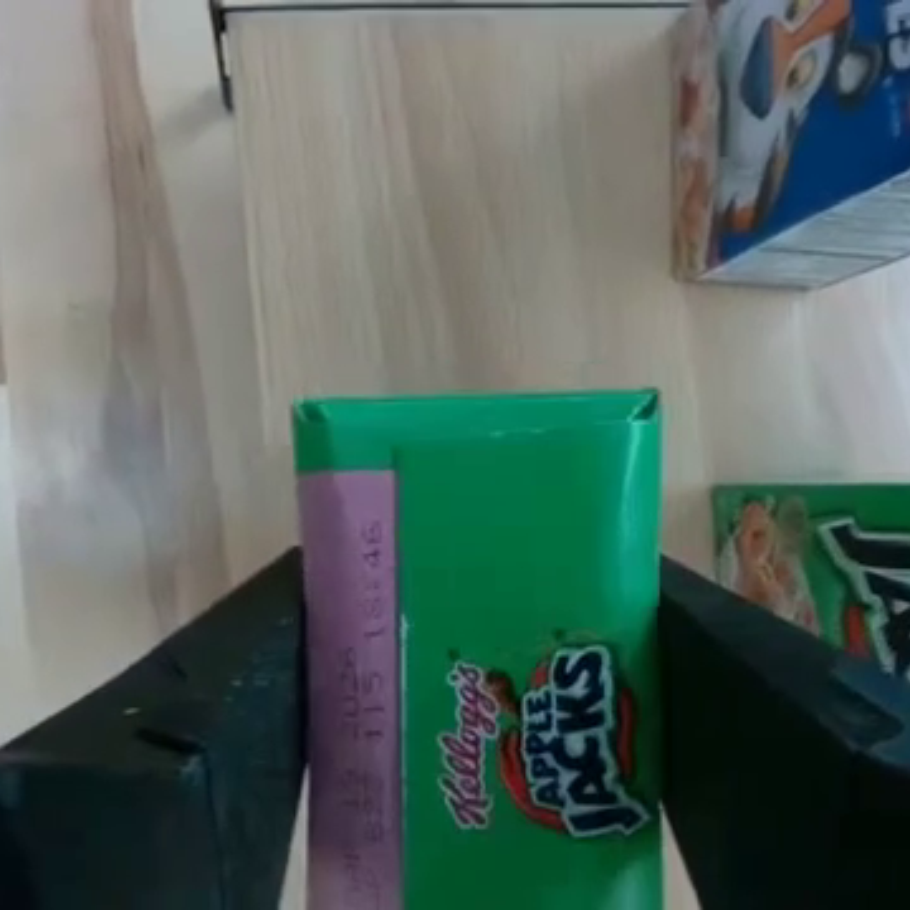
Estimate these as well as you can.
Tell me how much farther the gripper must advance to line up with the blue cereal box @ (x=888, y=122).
roughly 2 inches

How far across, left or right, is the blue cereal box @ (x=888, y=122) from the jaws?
right: 3 inches

